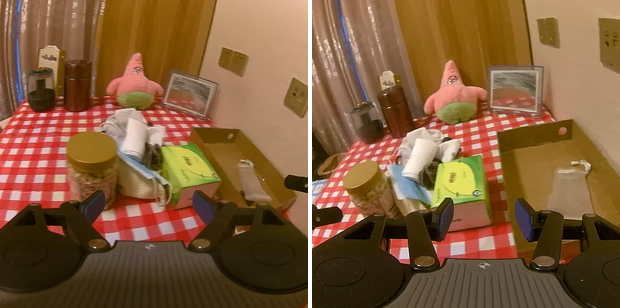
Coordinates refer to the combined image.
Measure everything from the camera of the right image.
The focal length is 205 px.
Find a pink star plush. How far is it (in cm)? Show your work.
Position in the image: (455, 96)
Edge pixels: (439, 88), (478, 108)
Size in the image = √((478 - 439)² + (108 - 88)²) = 44 px
Real size ≈ 16.5 cm
Depth = focal length · real size / size in the image = 205 · 16.5 / 44 = 76.9 cm
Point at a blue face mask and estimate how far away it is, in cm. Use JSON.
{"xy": [406, 186], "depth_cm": 40.1}
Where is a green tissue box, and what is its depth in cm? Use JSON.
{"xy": [463, 186], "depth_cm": 35.7}
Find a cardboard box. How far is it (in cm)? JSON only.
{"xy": [610, 172], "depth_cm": 34.4}
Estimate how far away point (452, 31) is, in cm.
69.7
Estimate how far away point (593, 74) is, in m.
0.350
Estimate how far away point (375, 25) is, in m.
1.263
